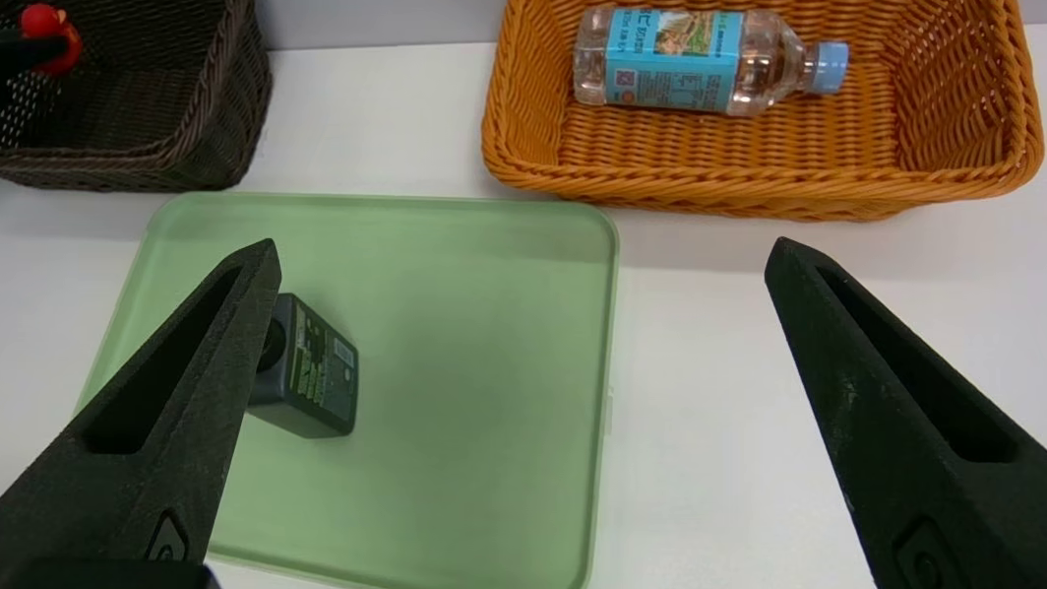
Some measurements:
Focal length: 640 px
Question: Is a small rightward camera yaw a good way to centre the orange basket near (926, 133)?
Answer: yes

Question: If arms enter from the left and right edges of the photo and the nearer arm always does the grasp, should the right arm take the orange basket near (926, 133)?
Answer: yes

